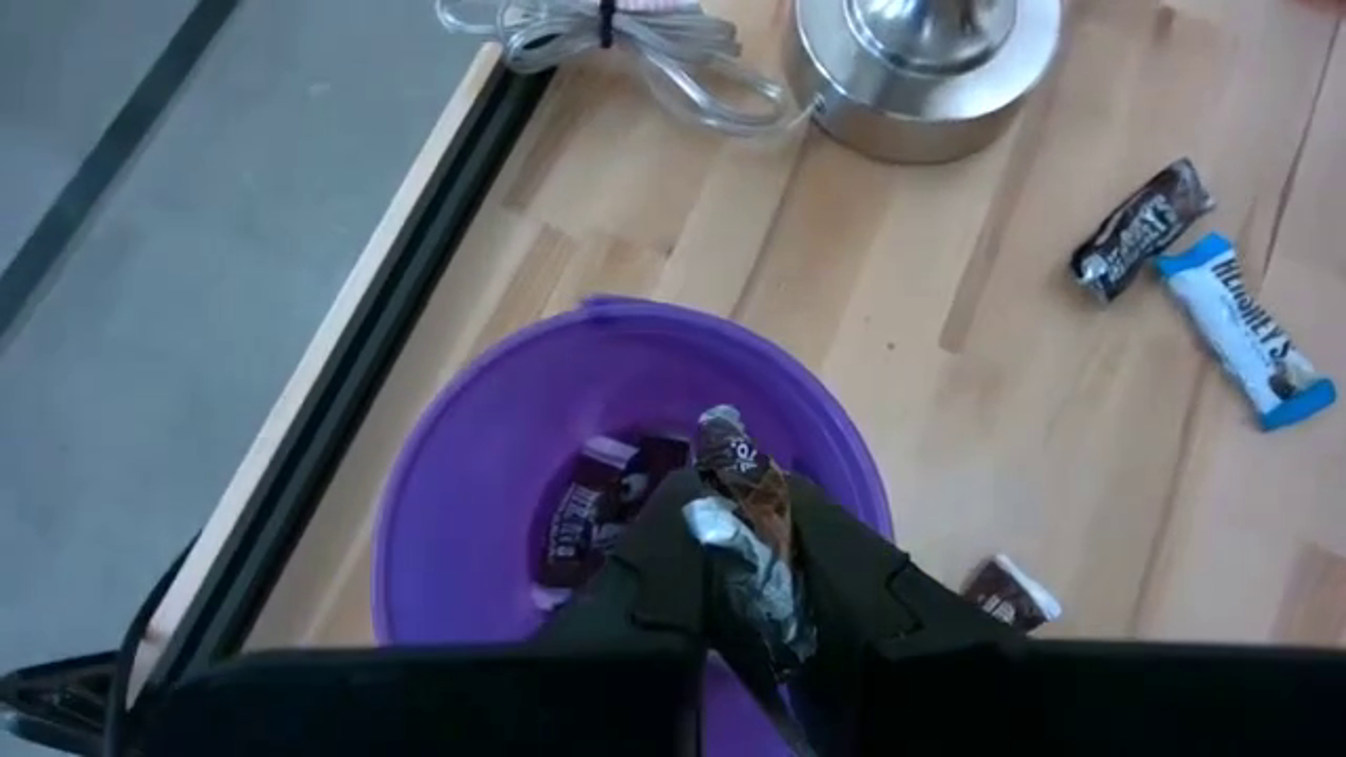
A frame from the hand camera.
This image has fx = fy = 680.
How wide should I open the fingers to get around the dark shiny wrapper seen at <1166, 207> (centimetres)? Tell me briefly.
2.8 centimetres, roughly.
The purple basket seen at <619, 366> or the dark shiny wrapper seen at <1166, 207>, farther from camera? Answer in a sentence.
The dark shiny wrapper sits farther back.
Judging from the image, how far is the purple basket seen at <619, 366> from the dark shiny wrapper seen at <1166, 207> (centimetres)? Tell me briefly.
27.0 centimetres
